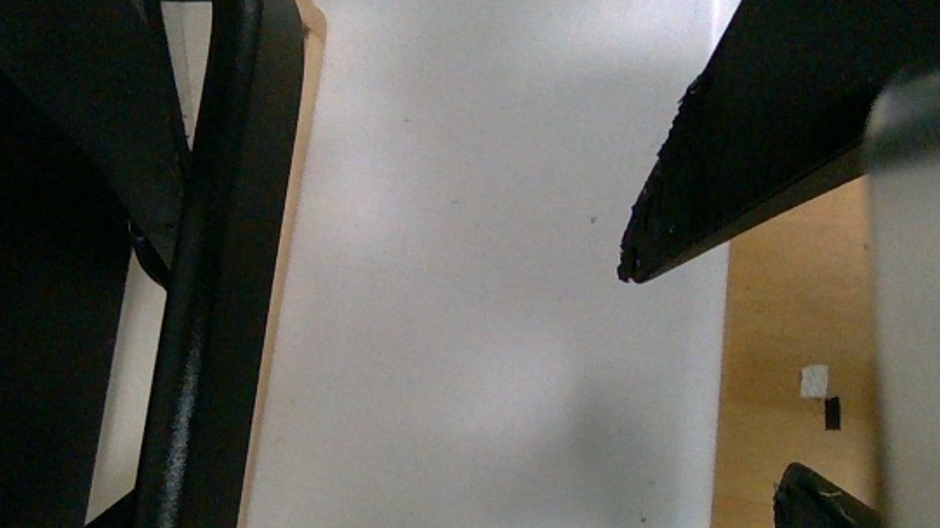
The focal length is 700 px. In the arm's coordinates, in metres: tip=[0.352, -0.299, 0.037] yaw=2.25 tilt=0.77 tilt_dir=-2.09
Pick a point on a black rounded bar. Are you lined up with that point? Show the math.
Black rounded bar: at (207, 320)
Spot straight below the gripper: (579, 446)
Gap right in the picture ≈ -0.024 m
Gap up in the picture ≈ 0.016 m
Picture right, in the arm's axes = (cos(yaw), sin(yaw)) = (cos(2.25), sin(2.25)) = (-0.628, 0.778)
Picture up, in the arm's axes = (-sin(yaw), cos(yaw)) = (-0.778, -0.628)
Move = gap right × picture right + gap up × picture up = -0.024 × (-0.628, 0.778) + 0.016 × (-0.778, -0.628) = (0.003, -0.029) m
Target = tip + move = (0.352, -0.299) + (0.003, -0.029) = (0.355, -0.328) m
Distance to move = √(0.003² + (-0.029)²) = 0.029 m
Lined up (within 0.02 m)? 0.029 ≥ 0.02, so no
